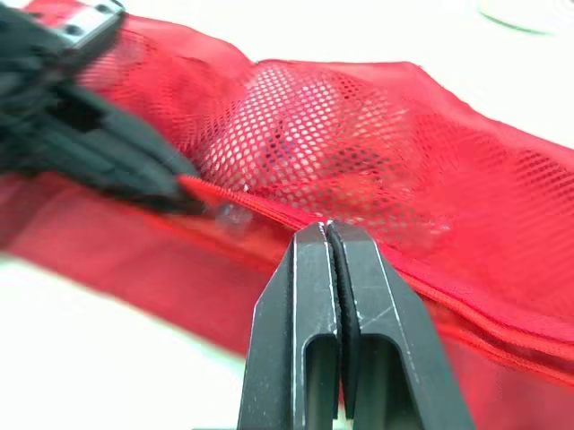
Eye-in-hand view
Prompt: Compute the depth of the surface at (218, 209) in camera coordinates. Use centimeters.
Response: 14.2 centimeters

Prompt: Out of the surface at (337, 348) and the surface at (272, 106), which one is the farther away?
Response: the surface at (272, 106)

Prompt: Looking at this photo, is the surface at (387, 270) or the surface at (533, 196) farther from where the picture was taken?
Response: the surface at (533, 196)

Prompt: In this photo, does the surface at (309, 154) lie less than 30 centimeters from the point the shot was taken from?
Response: yep

